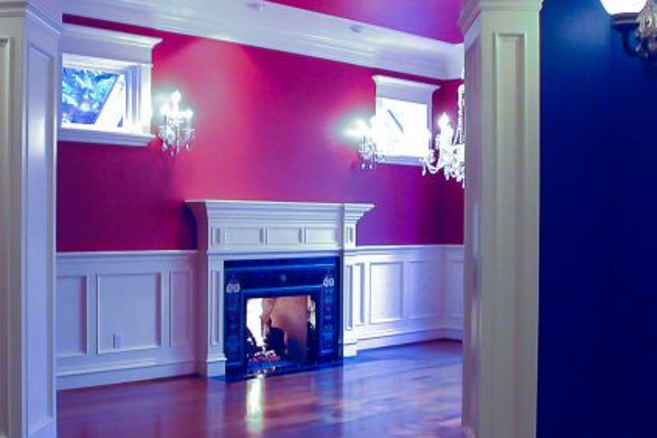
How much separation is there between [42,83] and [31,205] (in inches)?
21.6

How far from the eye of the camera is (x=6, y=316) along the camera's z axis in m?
3.01

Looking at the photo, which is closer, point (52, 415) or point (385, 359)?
point (52, 415)

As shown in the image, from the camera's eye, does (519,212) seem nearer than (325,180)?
Yes

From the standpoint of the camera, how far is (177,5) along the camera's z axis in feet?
21.0

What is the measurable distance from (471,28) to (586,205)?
87cm

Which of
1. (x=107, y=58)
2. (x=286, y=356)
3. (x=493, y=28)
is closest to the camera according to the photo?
(x=493, y=28)

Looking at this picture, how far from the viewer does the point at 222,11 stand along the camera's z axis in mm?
6661

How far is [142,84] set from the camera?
629 cm

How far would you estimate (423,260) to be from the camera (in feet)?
28.4

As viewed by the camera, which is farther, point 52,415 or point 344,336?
point 344,336

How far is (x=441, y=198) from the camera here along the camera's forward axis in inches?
350

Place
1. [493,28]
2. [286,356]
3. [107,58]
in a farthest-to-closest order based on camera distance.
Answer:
1. [286,356]
2. [107,58]
3. [493,28]

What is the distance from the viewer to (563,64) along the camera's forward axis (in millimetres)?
3020

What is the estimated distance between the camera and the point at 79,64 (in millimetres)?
6106

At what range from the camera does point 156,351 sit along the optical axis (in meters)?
6.42

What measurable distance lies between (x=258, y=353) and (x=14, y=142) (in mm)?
4388

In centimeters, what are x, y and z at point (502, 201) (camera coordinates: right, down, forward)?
(68, -7, 298)

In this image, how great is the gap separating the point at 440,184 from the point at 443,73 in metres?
1.28

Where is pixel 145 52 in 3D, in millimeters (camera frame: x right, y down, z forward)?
(-1565, -1426, 6297)

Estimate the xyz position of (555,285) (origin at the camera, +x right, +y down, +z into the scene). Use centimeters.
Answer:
(90, 26, 304)

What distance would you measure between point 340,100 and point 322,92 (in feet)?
0.86

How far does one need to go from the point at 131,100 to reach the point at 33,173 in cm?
332
